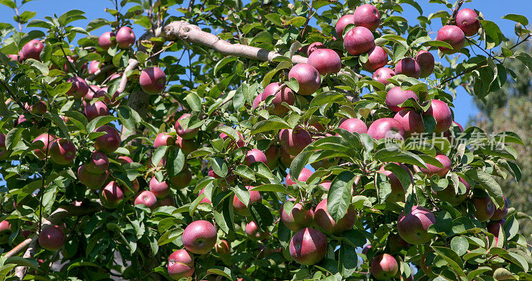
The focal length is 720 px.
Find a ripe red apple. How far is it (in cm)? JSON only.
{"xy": [330, 222], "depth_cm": 131.6}
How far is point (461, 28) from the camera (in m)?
1.632
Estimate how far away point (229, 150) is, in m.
1.450
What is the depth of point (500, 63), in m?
1.650
